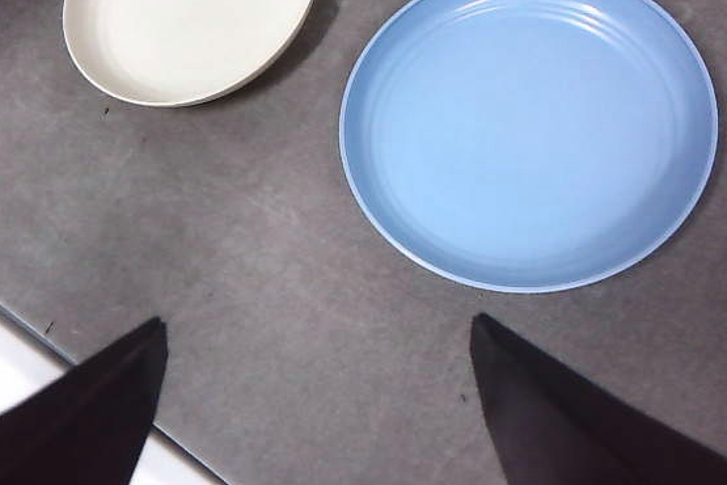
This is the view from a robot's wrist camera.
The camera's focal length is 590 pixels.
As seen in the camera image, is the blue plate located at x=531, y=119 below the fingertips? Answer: No.
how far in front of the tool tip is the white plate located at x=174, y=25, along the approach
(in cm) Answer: Counting only the direction the gripper points, the white plate located at x=174, y=25 is ahead of the jaw tips by 35.1 cm.
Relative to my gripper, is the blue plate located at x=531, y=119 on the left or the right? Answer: Relative to my fingers, the blue plate located at x=531, y=119 is on my right.
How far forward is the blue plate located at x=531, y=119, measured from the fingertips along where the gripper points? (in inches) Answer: Ignoring sideways offset, the blue plate located at x=531, y=119 is ahead of the fingertips along the gripper's pointing direction by 9.3 in.
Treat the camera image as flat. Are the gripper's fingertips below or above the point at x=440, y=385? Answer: In the camera image, the gripper's fingertips are above the point at x=440, y=385.
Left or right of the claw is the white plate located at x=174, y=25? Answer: The white plate located at x=174, y=25 lies to the gripper's left.
